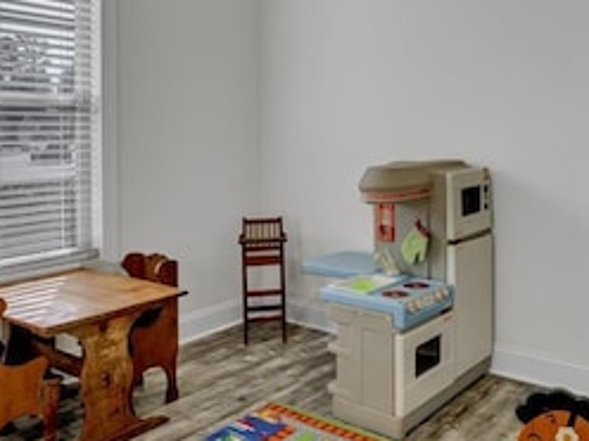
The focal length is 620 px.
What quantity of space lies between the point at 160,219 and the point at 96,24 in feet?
3.61

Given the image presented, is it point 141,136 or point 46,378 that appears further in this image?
point 141,136

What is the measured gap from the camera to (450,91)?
10.3ft

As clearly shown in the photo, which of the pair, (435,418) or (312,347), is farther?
(312,347)

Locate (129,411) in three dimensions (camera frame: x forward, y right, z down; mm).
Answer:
(2788, -634, 741)

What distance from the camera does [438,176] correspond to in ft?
9.09

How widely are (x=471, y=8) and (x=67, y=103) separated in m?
2.09

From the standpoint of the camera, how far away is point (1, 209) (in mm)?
3103

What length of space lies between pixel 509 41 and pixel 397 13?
0.69 metres

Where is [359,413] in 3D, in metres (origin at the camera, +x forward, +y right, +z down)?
(2.70, 0.29, 0.77)

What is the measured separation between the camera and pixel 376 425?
2644 mm

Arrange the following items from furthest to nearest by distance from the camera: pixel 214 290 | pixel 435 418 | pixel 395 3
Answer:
pixel 214 290, pixel 395 3, pixel 435 418

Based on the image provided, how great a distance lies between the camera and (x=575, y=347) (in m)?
2.85

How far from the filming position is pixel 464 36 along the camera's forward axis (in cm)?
302

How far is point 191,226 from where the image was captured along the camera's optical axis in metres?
3.80

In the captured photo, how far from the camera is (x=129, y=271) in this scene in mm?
3210

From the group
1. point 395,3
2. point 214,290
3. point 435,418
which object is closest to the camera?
point 435,418

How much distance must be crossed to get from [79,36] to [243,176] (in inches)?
51.1

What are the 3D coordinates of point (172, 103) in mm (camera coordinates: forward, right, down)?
(3604, -668, -689)

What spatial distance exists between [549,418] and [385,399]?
1287mm

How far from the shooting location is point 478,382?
3.06m

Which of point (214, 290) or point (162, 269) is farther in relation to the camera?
point (214, 290)

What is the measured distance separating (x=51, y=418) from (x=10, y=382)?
0.67ft
